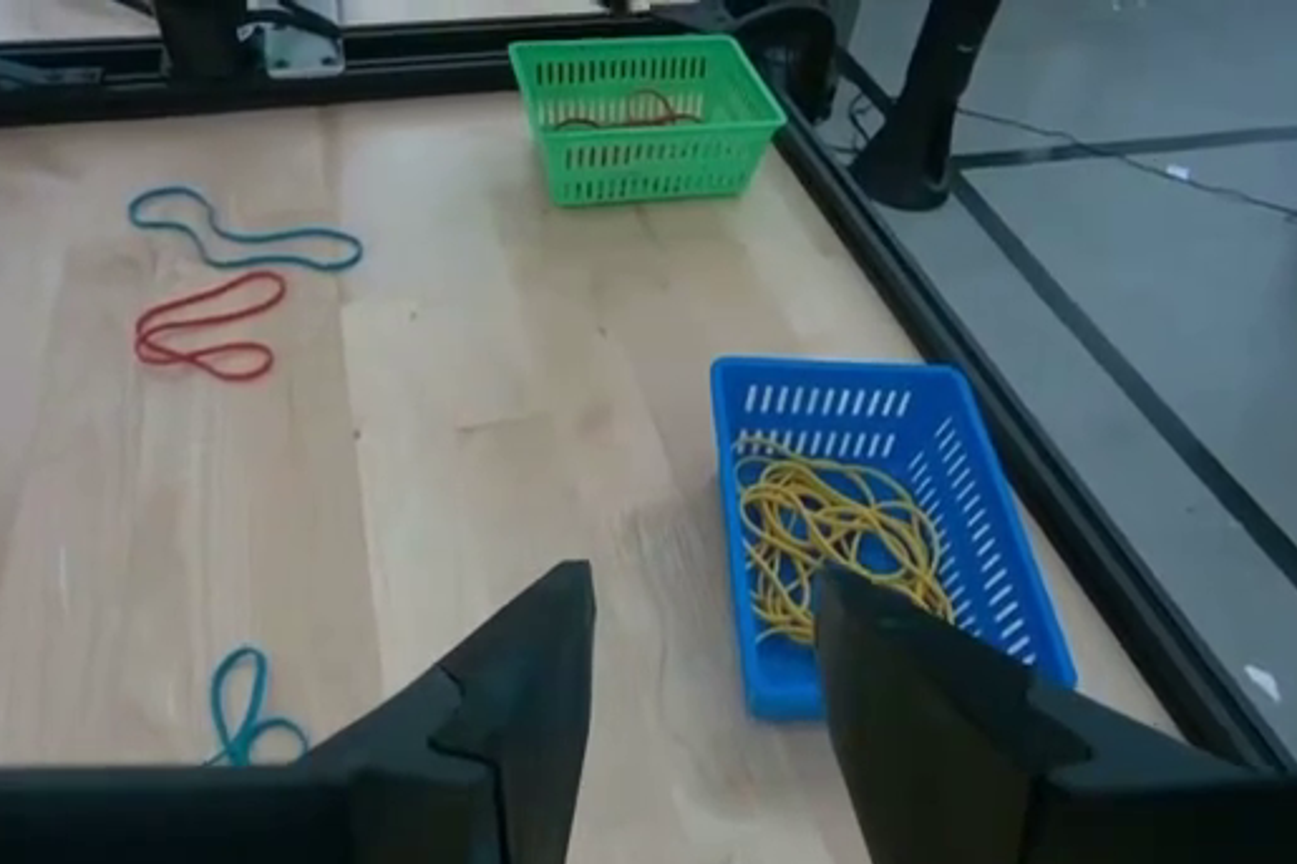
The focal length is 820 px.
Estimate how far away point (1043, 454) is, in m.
0.387
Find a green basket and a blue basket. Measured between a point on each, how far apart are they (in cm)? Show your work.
Green basket: pixel (615, 79), depth ≈ 54.7 cm
Blue basket: pixel (885, 416), depth ≈ 37.3 cm
Difference in the image plane ≈ 26.7 cm
Depth difference = 54.7 - 37.3 = 17.4 cm
Straight-line distance = √(difference in the image plane² + depth difference²) = √(26.7² + 17.4²) = 31.9 cm
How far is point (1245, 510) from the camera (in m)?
1.487
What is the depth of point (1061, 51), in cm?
271.2
